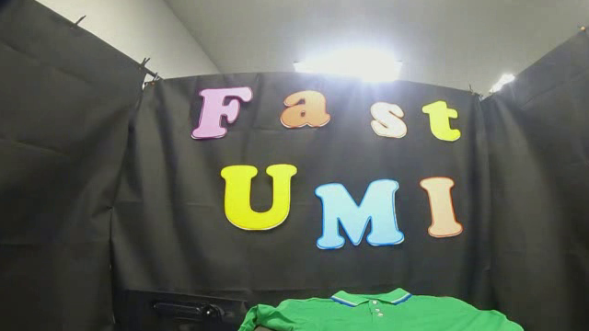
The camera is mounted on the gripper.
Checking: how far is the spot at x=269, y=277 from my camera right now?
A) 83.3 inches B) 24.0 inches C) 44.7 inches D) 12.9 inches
C) 44.7 inches
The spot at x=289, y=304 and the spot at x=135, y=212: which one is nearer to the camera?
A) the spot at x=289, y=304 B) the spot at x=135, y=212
A) the spot at x=289, y=304
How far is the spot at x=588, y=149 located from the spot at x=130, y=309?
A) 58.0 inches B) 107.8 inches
A) 58.0 inches
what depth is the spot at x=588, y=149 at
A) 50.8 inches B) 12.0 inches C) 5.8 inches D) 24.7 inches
D) 24.7 inches
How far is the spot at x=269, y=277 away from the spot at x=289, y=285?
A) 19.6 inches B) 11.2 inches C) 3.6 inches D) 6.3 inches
C) 3.6 inches
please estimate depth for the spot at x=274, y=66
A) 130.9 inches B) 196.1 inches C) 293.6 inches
A) 130.9 inches
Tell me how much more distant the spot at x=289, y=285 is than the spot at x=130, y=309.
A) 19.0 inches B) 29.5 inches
A) 19.0 inches
